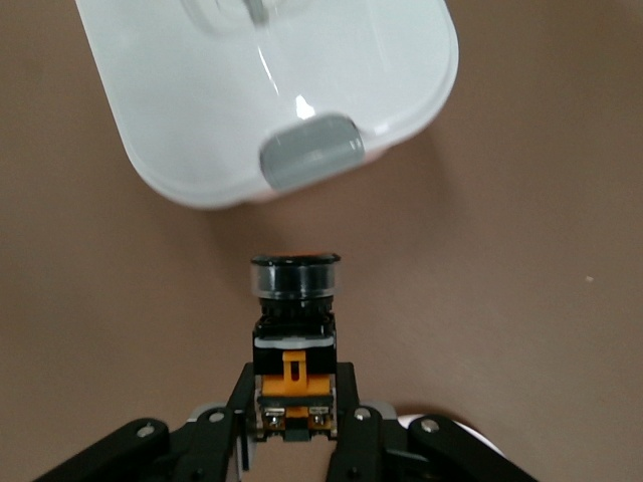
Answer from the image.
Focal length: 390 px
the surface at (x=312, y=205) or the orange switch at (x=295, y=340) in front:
The orange switch at (x=295, y=340)
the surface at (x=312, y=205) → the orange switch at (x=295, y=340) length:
0.285 m
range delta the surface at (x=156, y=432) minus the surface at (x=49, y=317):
-0.303 m
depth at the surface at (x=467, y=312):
0.388 m
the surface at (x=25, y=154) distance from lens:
0.425 m
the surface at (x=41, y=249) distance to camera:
0.417 m
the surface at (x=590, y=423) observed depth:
0.374 m
